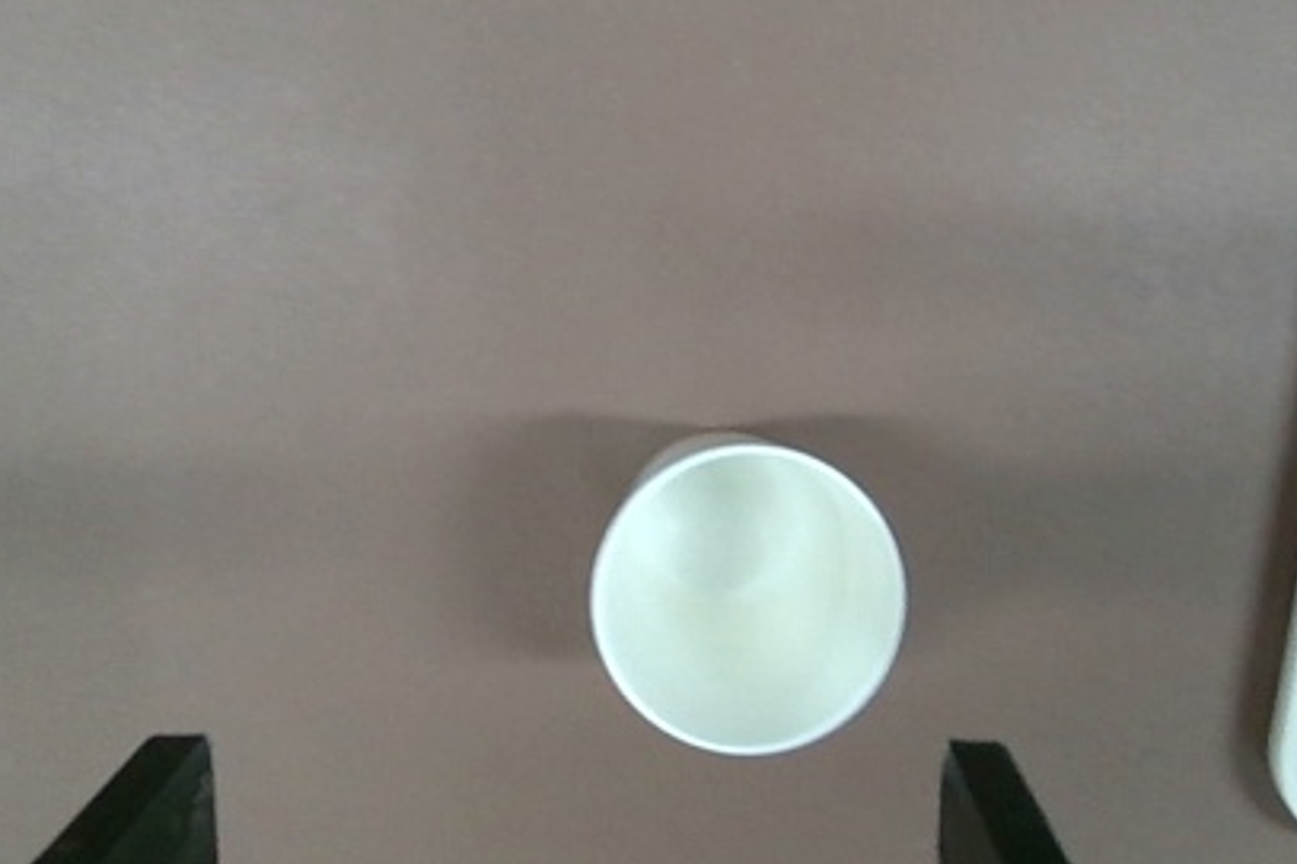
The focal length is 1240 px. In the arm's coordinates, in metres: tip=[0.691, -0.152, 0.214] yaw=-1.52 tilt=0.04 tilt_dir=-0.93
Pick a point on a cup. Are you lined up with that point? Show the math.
Cup: at (747, 565)
Going straight down, the gripper lands at: (596, 496)
Gap right in the image ≈ 0.046 m
Gap up in the image ≈ -0.022 m
Image right, in the arm's axes = (cos(yaw), sin(yaw)) = (cos(-1.52), sin(-1.52)) = (0.051, -0.999)
Image up, in the arm's axes = (-sin(yaw), cos(yaw)) = (0.999, 0.051)
Move = gap right · image right + gap up · image up = 0.046 · (0.051, -0.999) + (-0.022) · (0.999, 0.051) = (-0.020, -0.047) m
Goal = tip + move = (0.691, -0.152) + (-0.020, -0.047) = (0.671, -0.199) m
Length of the move = √((-0.020)² + (-0.047)²) = 0.051 m
Lined up (within 0.02 m)? 0.051 ≥ 0.02, so no
